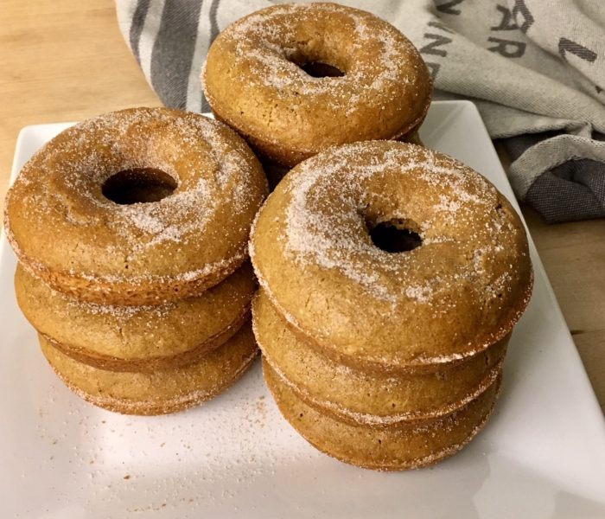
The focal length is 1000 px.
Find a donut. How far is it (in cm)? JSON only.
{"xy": [392, 258], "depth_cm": 29.0}
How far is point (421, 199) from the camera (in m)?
0.306
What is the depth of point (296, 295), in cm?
28.6
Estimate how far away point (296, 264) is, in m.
0.287
